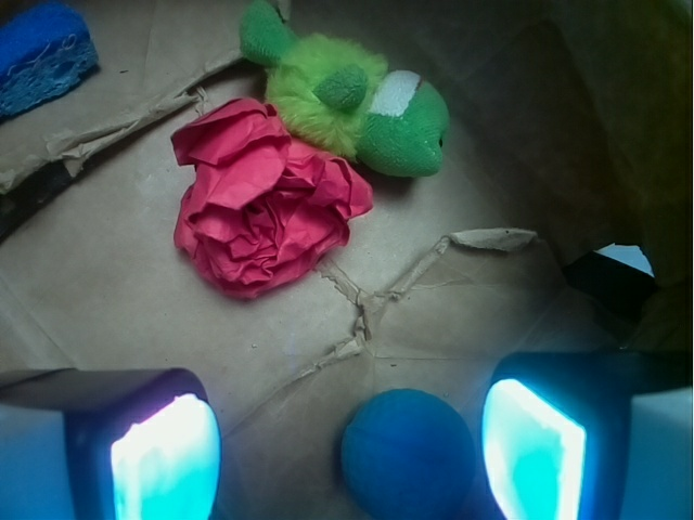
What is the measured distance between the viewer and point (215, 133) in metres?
0.088

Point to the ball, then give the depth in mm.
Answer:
(408, 455), 98 mm

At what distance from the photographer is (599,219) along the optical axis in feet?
0.423

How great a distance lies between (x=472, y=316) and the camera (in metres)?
0.130

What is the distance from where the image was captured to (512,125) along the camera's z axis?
0.132m

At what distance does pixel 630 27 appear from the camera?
0.260 ft

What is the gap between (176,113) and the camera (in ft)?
0.418

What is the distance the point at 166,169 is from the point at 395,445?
0.117 meters

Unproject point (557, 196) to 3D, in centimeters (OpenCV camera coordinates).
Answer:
(8.8, -2.7, 13.4)

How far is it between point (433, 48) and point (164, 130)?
0.346 ft

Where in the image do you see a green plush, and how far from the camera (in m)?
[358,103], 0.105 m

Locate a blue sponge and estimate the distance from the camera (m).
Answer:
[42,55], 0.104 m

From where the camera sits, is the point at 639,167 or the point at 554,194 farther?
the point at 554,194

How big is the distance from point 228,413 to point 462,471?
0.252 ft

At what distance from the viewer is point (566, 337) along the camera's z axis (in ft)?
0.412

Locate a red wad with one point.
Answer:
(266, 195)

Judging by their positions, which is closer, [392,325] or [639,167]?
[639,167]

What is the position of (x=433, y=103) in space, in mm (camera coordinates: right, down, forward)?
(32, -51, 110)

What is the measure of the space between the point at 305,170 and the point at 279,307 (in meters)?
0.051

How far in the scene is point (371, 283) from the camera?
133mm

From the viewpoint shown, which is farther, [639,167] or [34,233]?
[34,233]
